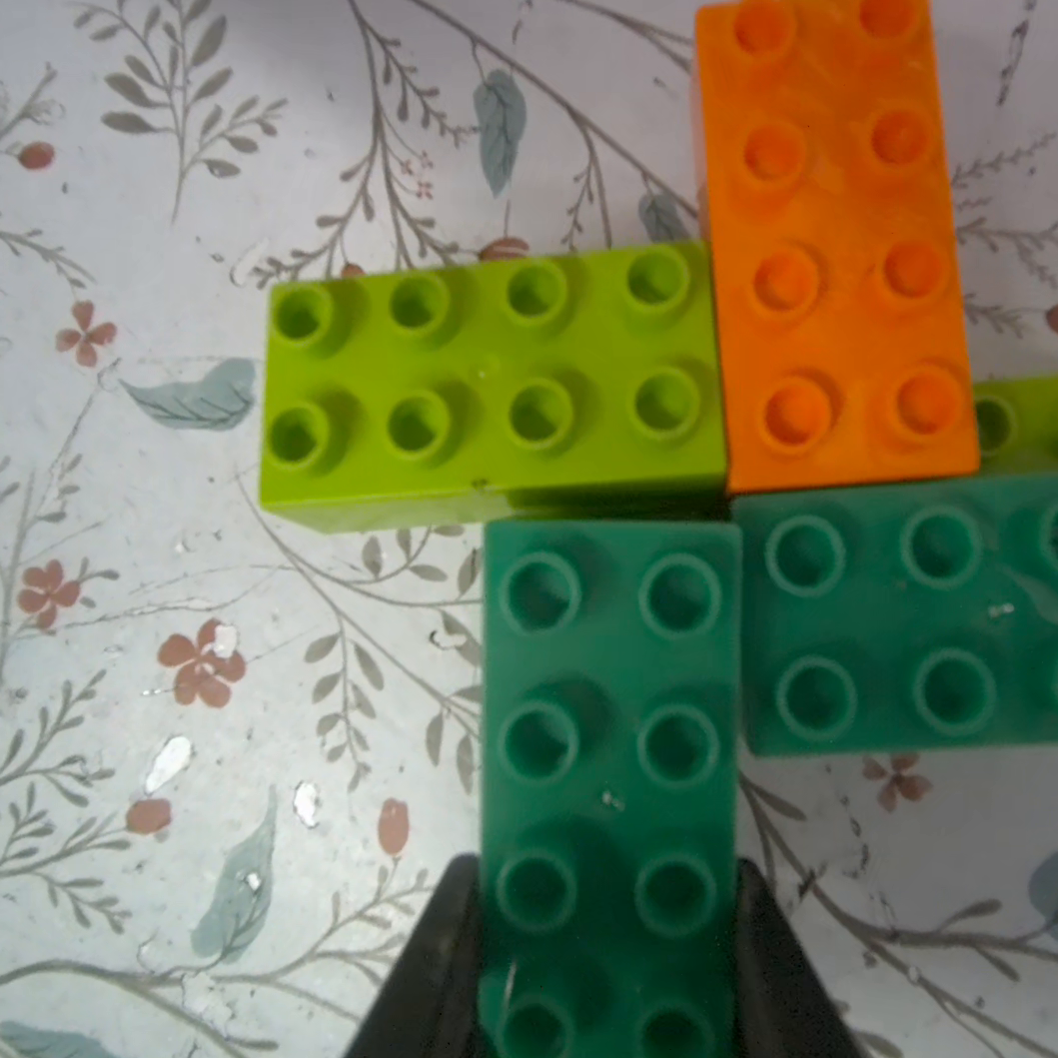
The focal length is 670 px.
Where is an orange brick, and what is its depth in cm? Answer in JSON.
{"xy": [827, 184], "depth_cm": 9.2}
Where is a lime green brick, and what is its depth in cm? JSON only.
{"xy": [508, 388], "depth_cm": 9.9}
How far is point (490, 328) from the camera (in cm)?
10.0
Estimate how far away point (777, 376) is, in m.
0.092
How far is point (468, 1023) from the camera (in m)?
0.078
